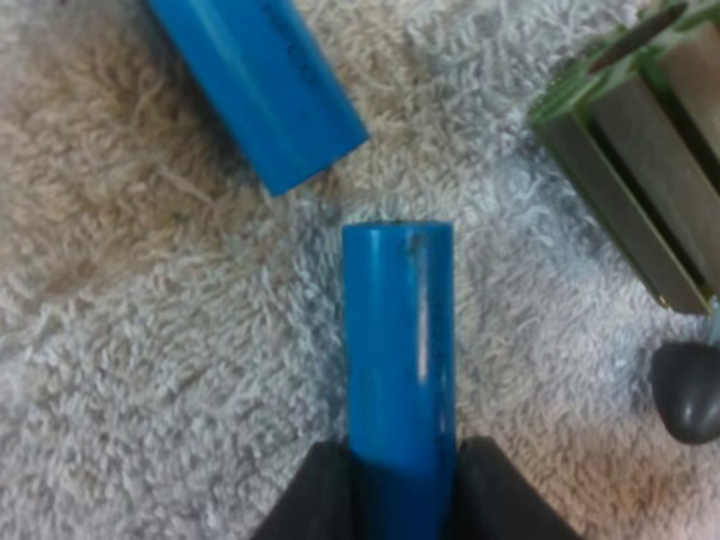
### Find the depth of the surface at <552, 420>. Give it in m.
Roughly 0.130 m from the viewpoint.

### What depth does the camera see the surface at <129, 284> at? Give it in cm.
11.0 cm or so.

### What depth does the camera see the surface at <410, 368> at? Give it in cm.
Around 9.1 cm.

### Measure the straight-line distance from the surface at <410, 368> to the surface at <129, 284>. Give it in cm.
Approximately 4.9 cm.

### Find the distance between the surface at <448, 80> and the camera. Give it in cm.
11.8 cm from the camera.

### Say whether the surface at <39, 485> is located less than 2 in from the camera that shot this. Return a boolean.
False

